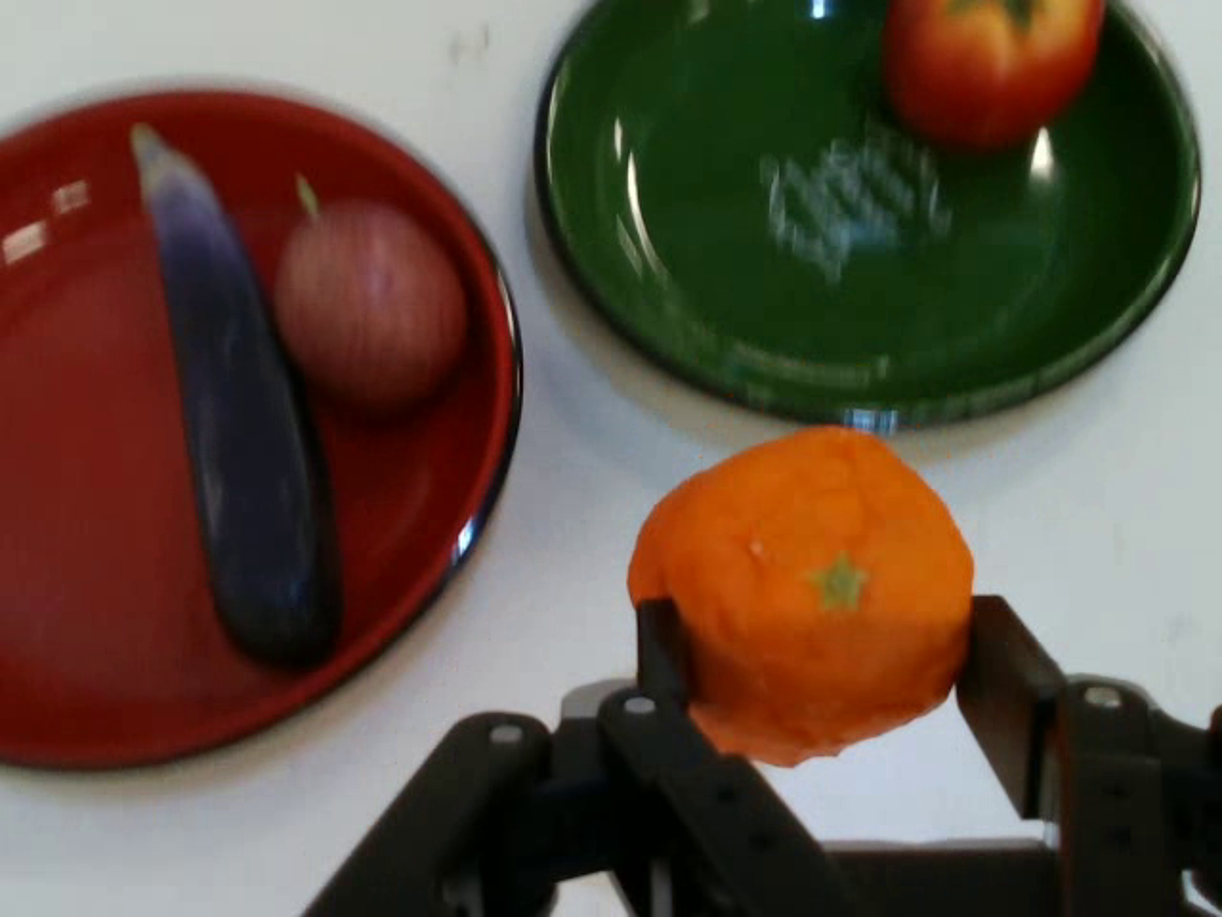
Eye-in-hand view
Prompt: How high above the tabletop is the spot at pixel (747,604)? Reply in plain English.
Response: It's 7.8 inches up.

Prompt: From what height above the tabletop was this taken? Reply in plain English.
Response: The camera is at 14.3 inches.

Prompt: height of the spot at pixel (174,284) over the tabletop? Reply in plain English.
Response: Its height is 1.4 inches.

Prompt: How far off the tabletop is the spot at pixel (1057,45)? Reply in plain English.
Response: It's 2.2 inches up.

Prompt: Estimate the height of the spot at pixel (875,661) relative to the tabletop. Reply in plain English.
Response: Its height is 7.8 inches.

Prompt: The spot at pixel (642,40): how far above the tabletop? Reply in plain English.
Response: Its height is 0.6 inches.

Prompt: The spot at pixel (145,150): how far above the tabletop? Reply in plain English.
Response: Its height is 1.3 inches.

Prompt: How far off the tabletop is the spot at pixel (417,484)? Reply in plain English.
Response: Its height is 0.0 inches.

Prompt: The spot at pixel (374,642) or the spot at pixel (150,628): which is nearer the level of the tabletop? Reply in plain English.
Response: It's the spot at pixel (150,628).

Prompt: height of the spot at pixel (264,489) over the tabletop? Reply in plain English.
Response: It's 1.5 inches up.

